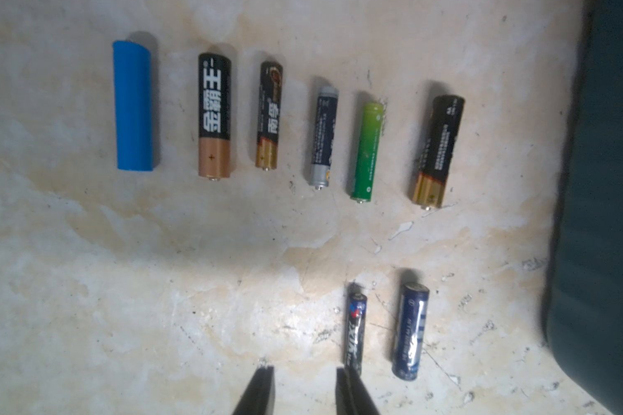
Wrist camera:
The distance from the fingertips to the small dark battery seen at 356,314 is 5.3 cm.
The distance from the fingertips to the blue battery seen at 130,54 is 13.8 cm.
